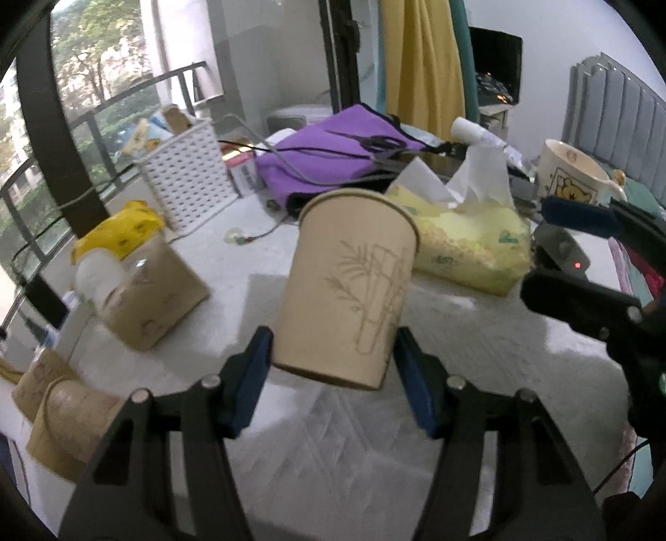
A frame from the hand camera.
The spot at x=252, y=349 is how far from the spot at x=367, y=481, in centimeters? Return JSON.
=> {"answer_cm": 10.1}
Tell me the distance from the viewpoint to the spot at x=386, y=337. [centimeters] Return JSON.
=> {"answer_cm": 10.0}
At what distance from the camera does the spot at x=192, y=200 appear, in centimeters? Return JSON.
=> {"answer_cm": 26.3}
